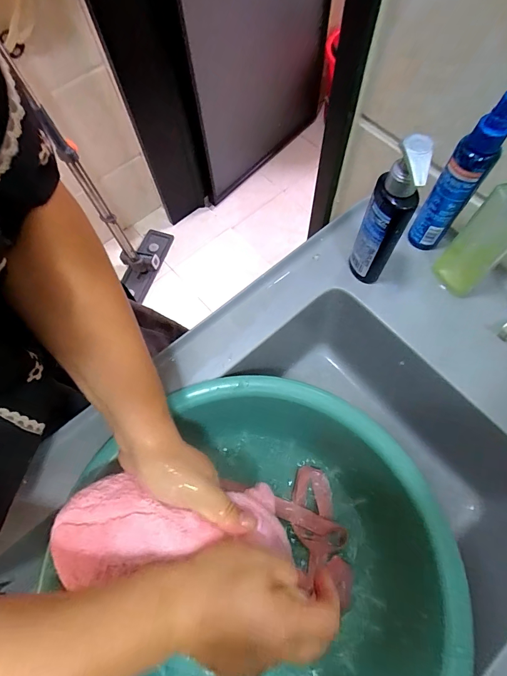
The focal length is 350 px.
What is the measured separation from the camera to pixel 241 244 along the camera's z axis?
141.5 centimetres

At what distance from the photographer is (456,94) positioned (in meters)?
0.347

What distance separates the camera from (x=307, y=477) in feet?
1.340

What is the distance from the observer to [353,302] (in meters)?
0.406

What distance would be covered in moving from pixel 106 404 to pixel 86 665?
153mm

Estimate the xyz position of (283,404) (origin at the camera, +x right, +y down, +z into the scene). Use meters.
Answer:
(0.032, 0.069, 0.366)

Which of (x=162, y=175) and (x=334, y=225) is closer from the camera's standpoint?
(x=334, y=225)

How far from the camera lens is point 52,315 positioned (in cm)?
25.9

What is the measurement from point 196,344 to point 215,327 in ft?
0.094

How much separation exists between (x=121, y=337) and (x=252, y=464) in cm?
23.7

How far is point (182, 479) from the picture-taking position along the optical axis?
264mm

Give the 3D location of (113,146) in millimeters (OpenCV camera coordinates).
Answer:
(-515, -706, 1287)

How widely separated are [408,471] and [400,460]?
0.037 feet

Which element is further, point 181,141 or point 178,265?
point 178,265

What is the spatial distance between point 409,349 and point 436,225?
0.136 metres

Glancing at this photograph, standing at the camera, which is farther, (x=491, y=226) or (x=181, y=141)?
(x=181, y=141)

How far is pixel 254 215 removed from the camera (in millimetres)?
1403

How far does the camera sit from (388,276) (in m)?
0.410

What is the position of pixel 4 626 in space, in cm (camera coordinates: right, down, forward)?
(-14.0, 16.2, 19.6)

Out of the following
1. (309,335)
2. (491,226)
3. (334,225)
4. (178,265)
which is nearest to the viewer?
(491,226)

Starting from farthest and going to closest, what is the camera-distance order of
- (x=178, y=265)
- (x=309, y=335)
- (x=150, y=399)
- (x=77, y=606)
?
(x=178, y=265), (x=309, y=335), (x=150, y=399), (x=77, y=606)

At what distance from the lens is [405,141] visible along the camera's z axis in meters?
0.258

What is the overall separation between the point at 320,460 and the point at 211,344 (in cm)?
18.9
